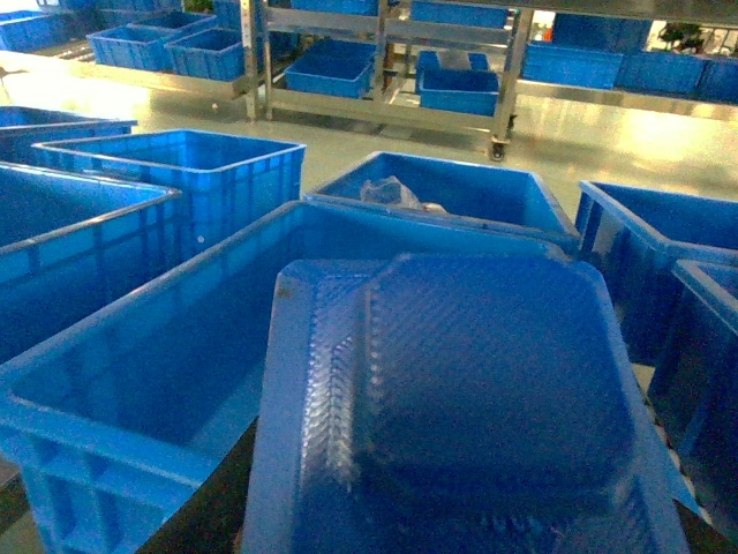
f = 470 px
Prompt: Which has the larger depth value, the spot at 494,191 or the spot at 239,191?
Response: the spot at 494,191

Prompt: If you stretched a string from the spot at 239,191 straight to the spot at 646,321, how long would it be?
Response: around 25 inches

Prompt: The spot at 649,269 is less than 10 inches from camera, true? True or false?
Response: false

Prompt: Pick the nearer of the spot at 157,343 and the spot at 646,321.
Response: the spot at 157,343

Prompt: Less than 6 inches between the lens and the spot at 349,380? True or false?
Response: true

